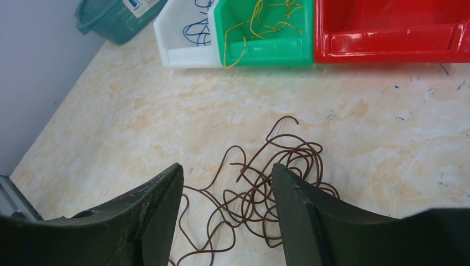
the red plastic bin @ (369,30) horizontal side vs hand: Right
axial distance tip to the green plastic bin @ (284,49): 15 cm
L/R of the green plastic bin @ (284,49) w.r.t. gripper: Right
the shallow white plastic bin @ (183,26) lateral offset from jaws: 8 cm left
the red plastic bin @ (369,30) depth (from camera): 21 cm
